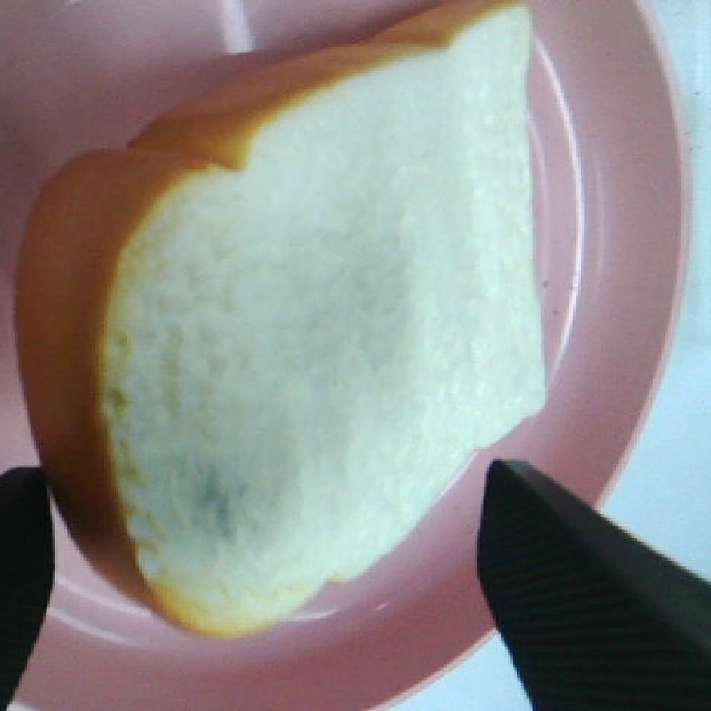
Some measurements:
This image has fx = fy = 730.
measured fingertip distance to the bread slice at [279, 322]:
0.03 metres
